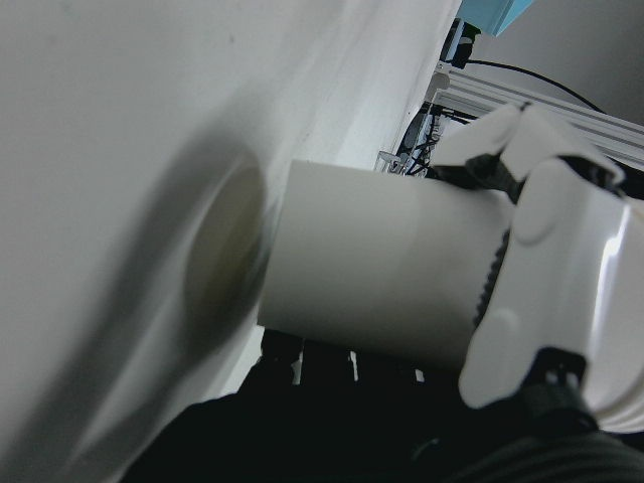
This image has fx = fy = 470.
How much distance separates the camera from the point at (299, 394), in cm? Around 10.7cm
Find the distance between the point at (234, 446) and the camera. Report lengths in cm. Around 9.5cm
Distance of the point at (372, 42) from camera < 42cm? Yes
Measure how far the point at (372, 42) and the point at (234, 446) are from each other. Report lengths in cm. Around 21.8cm
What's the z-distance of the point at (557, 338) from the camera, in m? Around 0.076m
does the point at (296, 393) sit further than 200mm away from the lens No
